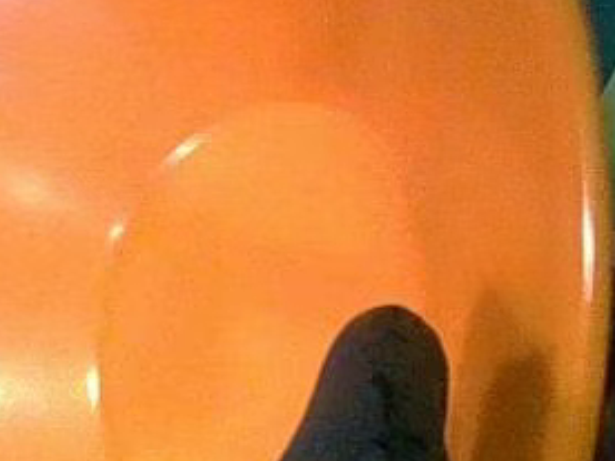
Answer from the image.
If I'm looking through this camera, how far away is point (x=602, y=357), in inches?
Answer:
2.8 in
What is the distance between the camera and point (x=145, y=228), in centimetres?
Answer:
19.3 cm
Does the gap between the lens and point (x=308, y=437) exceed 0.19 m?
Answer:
no
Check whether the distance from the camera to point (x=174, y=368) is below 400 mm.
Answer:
yes
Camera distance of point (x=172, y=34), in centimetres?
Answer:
17.8 cm
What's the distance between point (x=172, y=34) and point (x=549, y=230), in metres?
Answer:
0.117 m
